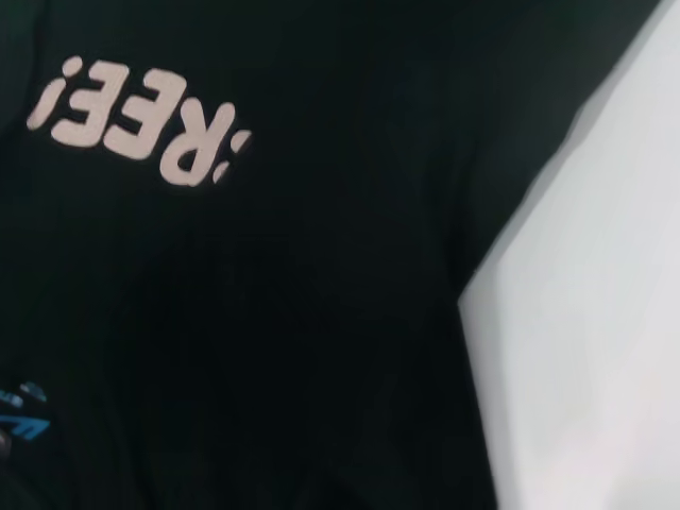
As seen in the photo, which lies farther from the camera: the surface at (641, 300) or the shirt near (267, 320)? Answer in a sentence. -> For the surface at (641, 300) versus the shirt near (267, 320), the deeper object is the shirt near (267, 320).
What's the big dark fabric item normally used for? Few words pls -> wearing as clothing
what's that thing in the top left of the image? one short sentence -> It's pale, upside-down lettering printed on the dark fabric.
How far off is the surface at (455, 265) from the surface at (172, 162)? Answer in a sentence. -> From the surface at (172, 162) to the surface at (455, 265) it is 0.166 metres.
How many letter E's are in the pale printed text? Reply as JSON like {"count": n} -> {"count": 2}
